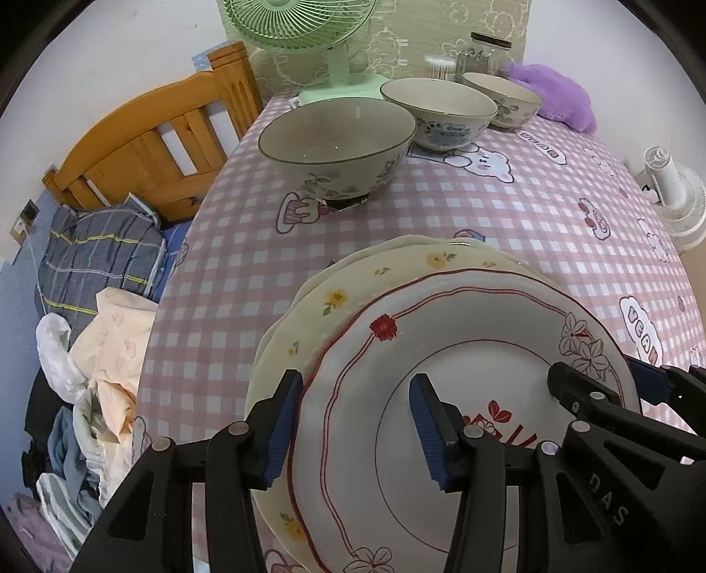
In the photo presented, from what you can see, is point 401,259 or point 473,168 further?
point 473,168

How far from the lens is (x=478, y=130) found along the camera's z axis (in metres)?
0.207

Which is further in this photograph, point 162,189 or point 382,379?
point 162,189

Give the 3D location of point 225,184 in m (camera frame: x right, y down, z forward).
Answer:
(-0.152, -0.144, 0.265)

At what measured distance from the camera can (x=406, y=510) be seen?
10.0 centimetres

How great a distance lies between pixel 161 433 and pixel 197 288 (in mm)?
125

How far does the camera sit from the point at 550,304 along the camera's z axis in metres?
0.121

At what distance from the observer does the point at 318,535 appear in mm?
89

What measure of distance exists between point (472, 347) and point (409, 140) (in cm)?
14.1

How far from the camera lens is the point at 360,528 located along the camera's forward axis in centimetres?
9.3

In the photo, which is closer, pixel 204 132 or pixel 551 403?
pixel 551 403

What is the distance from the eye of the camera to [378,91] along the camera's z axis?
325 mm

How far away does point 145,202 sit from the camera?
62.1cm

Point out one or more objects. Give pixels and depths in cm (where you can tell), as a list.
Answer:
- pink checked tablecloth [485, 220]: 21.4 cm
- red-trimmed plate [441, 352]: 13.3 cm
- green fan [308, 26]
- white red-rimmed flowered plate [463, 352]: 13.3 cm

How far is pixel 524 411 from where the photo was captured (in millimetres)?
117

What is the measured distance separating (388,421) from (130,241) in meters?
0.804

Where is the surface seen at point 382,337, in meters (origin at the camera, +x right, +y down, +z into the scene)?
(0.012, 0.013, 0.122)

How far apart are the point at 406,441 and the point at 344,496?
0.039 m
